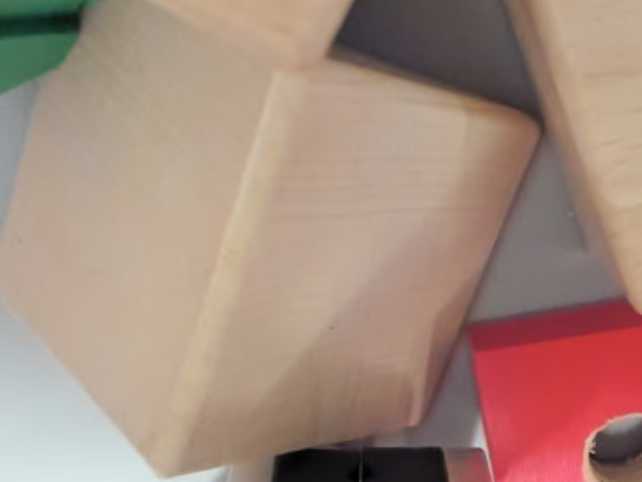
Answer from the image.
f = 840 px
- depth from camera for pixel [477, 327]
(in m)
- Depth: 0.107 m.
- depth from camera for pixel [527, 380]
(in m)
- Depth: 0.100 m.
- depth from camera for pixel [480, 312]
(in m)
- Depth: 0.108 m.
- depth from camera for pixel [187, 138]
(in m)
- Depth: 0.082 m.
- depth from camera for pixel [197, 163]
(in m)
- Depth: 0.081 m.
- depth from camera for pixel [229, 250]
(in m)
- Depth: 0.079 m.
